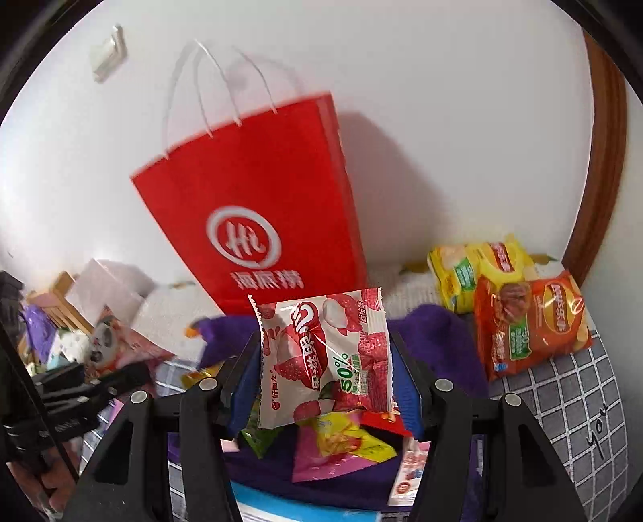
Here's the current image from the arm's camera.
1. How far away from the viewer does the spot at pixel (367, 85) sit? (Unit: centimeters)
23.1 cm
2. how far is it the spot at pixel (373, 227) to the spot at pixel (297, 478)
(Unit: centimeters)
34.7 cm
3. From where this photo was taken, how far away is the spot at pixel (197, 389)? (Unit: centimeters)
6.9 cm
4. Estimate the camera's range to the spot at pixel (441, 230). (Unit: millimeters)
360 mm
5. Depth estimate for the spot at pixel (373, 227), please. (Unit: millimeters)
371 mm
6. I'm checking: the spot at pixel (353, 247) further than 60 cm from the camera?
no
